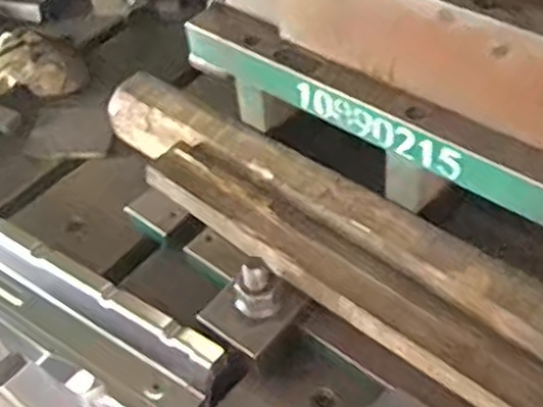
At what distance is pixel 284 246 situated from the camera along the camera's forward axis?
30.48 inches

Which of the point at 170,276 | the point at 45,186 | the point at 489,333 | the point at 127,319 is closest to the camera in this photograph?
the point at 489,333

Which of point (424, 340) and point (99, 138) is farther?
point (99, 138)

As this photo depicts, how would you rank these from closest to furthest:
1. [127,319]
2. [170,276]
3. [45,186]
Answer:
[127,319] → [170,276] → [45,186]

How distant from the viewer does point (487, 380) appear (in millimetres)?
660

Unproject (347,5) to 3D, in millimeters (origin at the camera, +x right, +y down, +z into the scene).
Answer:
(74, -194, 713)

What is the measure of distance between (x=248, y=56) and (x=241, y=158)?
11.9cm

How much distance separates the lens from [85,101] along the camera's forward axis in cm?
111.2

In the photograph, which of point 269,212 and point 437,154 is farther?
point 269,212

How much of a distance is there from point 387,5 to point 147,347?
1.334 feet

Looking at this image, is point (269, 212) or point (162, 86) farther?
point (162, 86)

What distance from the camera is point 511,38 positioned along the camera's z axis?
1.997 ft

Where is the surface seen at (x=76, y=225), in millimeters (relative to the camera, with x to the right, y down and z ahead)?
(-251, 28, 952)

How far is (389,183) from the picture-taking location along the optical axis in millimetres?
788

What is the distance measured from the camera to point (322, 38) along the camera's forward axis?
77.3 cm

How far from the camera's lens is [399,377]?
2.273ft

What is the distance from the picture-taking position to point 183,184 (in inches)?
33.17

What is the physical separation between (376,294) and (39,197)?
0.489 metres

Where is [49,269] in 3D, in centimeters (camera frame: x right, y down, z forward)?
(-24.7, 7.3, 82.7)

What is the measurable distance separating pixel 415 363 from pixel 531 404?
0.348 feet

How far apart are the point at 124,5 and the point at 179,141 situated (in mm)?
499

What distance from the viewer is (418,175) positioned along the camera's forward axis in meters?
0.781

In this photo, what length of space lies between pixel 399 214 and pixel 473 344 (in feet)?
0.545
